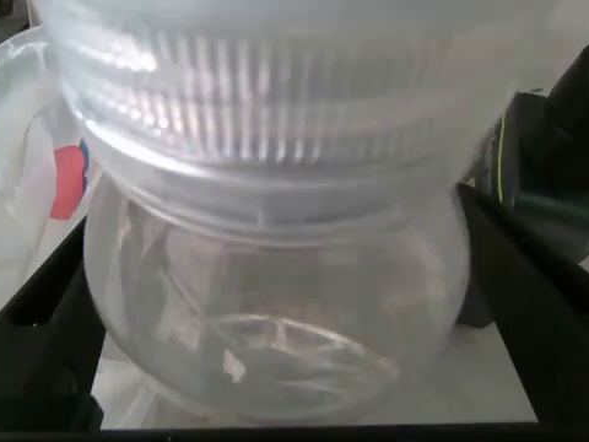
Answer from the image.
Along the camera's viewing axis, the surface at (587,161) is 12.9 cm out.
In this image, the depth of the surface at (468,351) is roughly 20.1 cm.
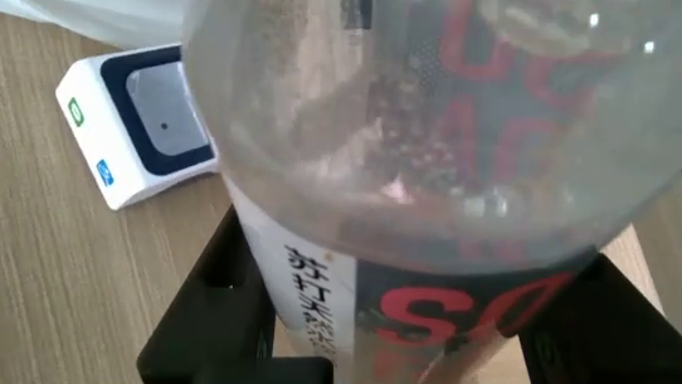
Along the camera's viewing axis, the white scanner at (145,122) is 27.4 cm out.
In this image, the depth of the counter at (33,296) is roughly 26.5 cm.
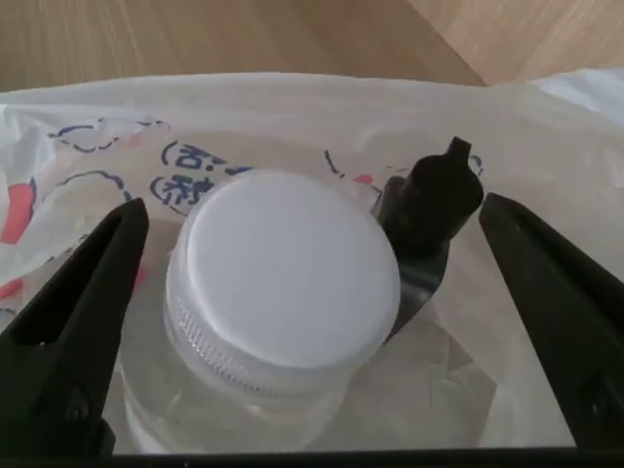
Along the camera's viewing axis, the surface at (138,43) is 39.0 cm out.
In this image, the depth of the surface at (453,334) is roughly 26.7 cm.
